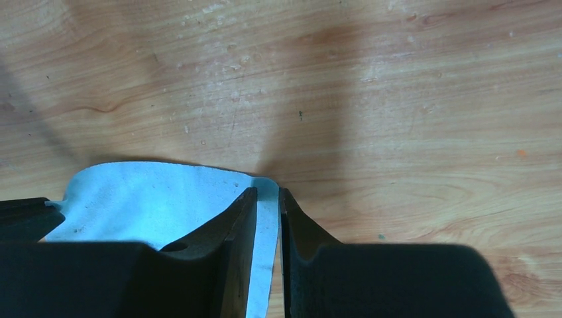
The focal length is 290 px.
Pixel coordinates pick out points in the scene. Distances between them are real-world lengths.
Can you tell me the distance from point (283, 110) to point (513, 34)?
0.292 ft

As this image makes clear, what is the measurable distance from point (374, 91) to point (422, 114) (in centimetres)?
2.3

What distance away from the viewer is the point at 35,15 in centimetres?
12.6

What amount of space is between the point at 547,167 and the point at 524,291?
0.081 meters

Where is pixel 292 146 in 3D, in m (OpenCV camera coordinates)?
(0.007, -0.005, 0.137)

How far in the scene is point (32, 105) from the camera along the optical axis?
0.490 feet

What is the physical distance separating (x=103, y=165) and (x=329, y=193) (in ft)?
0.413

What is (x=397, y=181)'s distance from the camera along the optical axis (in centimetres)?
13.7

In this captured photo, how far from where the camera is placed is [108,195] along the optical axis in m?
0.167

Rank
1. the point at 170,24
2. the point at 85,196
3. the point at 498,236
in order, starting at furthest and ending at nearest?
the point at 85,196, the point at 498,236, the point at 170,24

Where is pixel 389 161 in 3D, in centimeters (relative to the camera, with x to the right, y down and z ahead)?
(5.2, 0.2, 13.2)

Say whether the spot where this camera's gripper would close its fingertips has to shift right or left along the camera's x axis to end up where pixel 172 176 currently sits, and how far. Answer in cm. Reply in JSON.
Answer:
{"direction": "left", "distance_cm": 5.2}

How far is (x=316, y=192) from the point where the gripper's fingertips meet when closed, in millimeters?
26

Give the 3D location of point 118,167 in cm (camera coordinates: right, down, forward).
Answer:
(-8.9, 0.6, 15.8)

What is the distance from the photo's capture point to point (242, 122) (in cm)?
13.5

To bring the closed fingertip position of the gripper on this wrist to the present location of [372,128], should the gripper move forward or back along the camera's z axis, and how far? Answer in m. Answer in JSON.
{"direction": "back", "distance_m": 0.023}

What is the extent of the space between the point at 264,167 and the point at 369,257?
11.4 cm

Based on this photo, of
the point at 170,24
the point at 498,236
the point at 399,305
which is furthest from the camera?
the point at 498,236

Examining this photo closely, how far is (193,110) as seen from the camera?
0.136 m

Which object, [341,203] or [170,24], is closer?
[170,24]

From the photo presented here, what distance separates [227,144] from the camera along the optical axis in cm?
14.2

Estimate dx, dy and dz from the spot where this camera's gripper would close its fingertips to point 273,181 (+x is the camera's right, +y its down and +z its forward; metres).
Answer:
(0.003, -0.007, -0.001)

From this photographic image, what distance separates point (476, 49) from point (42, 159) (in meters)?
0.226

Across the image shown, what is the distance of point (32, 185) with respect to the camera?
0.180 meters

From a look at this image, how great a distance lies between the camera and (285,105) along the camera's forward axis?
127 mm
